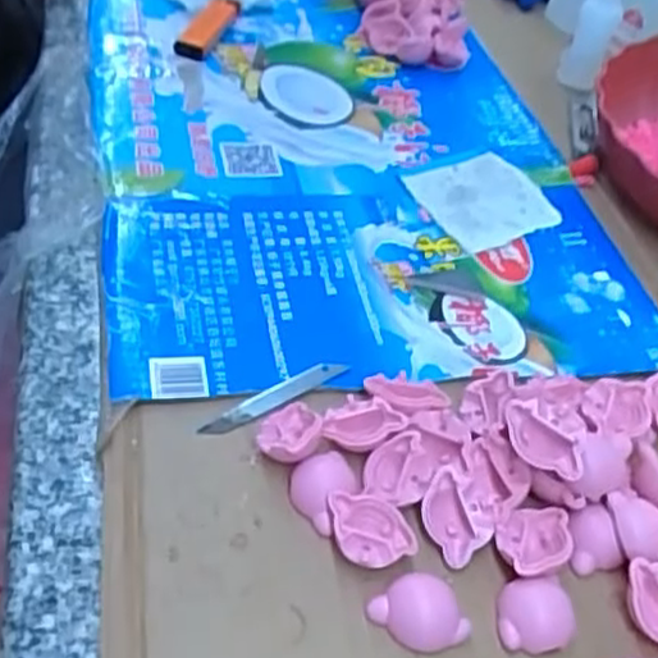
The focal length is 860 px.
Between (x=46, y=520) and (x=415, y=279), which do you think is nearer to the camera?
(x=46, y=520)

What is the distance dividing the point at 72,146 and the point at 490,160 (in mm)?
257

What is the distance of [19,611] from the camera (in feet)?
1.058

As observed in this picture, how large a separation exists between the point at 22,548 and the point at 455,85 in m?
0.433

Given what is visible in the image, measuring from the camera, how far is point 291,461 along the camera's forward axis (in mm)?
368

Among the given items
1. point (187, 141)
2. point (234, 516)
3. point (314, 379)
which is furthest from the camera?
point (187, 141)

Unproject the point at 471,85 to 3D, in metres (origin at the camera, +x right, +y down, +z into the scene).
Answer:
(0.101, -0.173, 0.611)

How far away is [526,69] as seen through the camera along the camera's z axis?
672mm

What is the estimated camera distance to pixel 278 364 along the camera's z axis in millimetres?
411

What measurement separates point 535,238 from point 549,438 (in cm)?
17.0

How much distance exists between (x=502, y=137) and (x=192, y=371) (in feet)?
0.935

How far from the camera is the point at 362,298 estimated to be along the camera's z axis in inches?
17.76

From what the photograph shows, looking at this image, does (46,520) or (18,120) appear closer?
(46,520)

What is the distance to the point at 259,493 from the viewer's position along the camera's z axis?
366 millimetres

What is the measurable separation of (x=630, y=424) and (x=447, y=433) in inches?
3.20

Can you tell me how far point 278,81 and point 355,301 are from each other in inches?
8.41

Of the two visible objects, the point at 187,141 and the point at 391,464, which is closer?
the point at 391,464

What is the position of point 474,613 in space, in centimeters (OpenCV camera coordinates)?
(5.6, 11.0, 34.5)

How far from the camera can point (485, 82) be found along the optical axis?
61.4 cm

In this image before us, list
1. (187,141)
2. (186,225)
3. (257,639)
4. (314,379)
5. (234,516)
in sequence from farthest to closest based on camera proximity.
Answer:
(187,141), (186,225), (314,379), (234,516), (257,639)

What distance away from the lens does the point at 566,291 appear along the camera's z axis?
0.478 metres

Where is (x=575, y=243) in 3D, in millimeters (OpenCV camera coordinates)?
(141, -50, 506)

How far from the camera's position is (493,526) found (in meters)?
0.362
